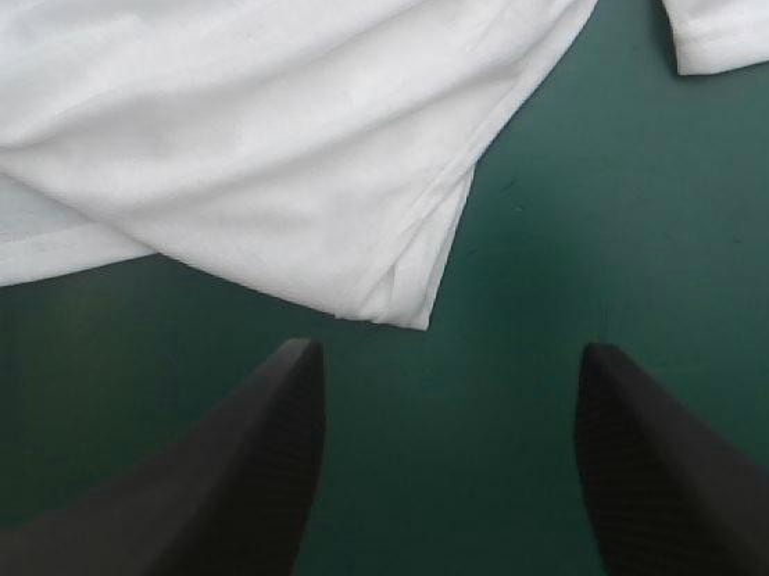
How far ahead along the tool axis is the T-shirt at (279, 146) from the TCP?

about 0.143 metres

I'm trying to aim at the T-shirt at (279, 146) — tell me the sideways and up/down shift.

left: 0.062 metres, then up: 0.006 metres

